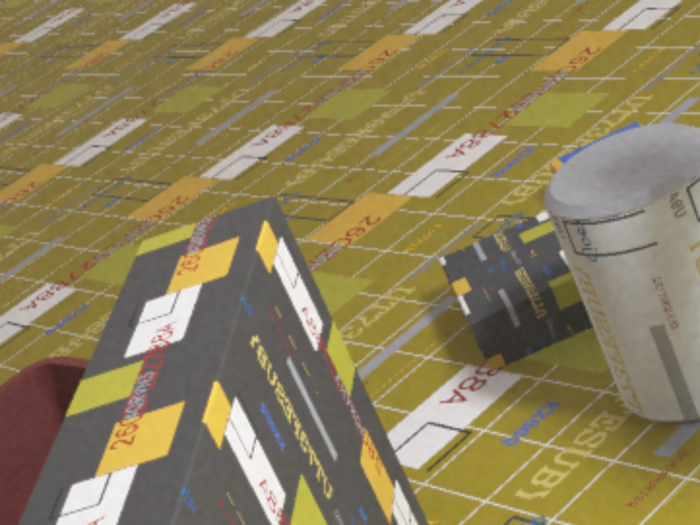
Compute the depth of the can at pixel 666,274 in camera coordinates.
722 mm
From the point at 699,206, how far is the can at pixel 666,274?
30 mm
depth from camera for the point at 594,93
1124 mm
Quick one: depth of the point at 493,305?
861 mm
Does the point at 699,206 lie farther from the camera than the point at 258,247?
yes
